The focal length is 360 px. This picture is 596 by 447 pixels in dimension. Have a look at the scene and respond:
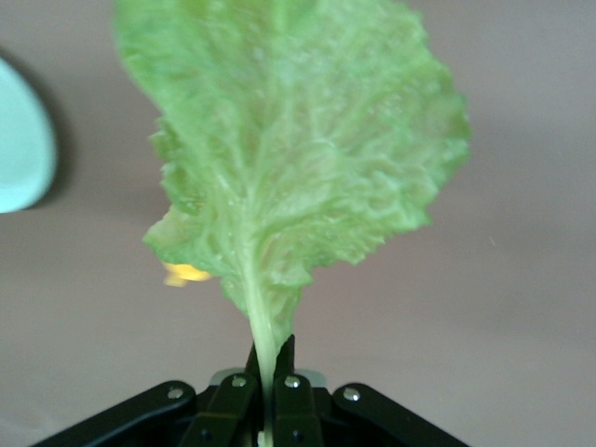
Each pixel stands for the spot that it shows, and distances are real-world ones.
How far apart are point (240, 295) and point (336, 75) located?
0.270 feet

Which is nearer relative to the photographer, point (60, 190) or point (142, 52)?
point (142, 52)

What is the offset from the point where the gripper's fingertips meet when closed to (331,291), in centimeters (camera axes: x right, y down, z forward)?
(5.2, 2.8, 31.3)

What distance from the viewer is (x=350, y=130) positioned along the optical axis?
4.53 inches

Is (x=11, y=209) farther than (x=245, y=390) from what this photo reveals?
Yes

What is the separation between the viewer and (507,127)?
0.371 metres

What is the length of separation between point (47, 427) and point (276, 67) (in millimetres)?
831

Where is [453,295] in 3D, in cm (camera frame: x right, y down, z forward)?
(20.0, 9.2, 46.7)

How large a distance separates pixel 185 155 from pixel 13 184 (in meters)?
0.443

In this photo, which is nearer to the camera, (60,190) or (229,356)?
(60,190)

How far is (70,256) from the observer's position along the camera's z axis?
48.5cm

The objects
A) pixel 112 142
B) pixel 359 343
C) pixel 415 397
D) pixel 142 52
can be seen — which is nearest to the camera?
pixel 142 52

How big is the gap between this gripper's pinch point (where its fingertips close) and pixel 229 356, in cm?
41.6

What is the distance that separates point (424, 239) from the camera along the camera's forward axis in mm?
434

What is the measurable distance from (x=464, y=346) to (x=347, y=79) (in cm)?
49.8

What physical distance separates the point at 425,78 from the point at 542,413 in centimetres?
64.3

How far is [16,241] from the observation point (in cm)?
48.0

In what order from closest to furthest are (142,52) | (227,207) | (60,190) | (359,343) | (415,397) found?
(142,52)
(227,207)
(60,190)
(359,343)
(415,397)

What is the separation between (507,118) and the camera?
1.204 ft

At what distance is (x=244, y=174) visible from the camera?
11.6 centimetres

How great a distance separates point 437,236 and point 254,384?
1.191ft

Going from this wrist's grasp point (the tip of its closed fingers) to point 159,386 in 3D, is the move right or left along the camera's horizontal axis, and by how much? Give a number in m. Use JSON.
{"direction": "left", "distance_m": 0.033}

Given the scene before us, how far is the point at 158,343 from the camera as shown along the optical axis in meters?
0.543

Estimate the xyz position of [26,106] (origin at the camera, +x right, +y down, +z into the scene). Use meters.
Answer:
(-0.296, -0.128, 0.386)

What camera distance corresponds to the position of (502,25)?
33.2cm

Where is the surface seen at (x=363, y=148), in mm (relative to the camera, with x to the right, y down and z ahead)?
(21, -25, 118)

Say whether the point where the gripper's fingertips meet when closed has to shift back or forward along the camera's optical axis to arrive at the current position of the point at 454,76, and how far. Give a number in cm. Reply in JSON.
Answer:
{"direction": "forward", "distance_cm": 19.0}
